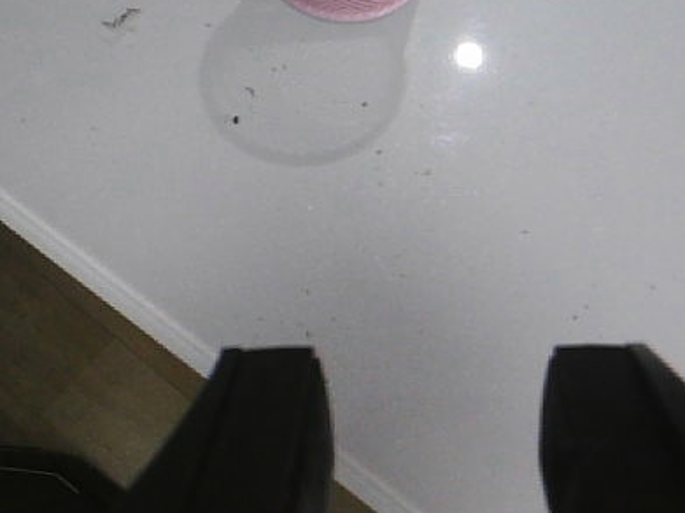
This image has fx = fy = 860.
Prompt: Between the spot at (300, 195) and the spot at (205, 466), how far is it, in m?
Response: around 0.287 m

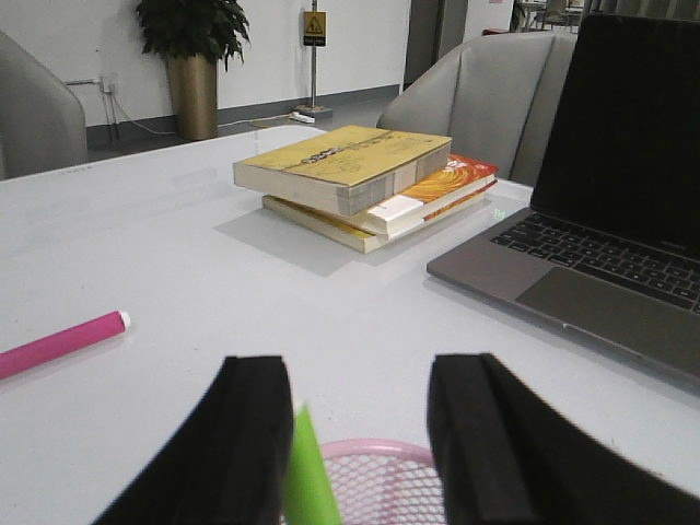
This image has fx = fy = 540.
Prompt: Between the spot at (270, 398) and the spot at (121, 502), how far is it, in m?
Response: around 0.030 m

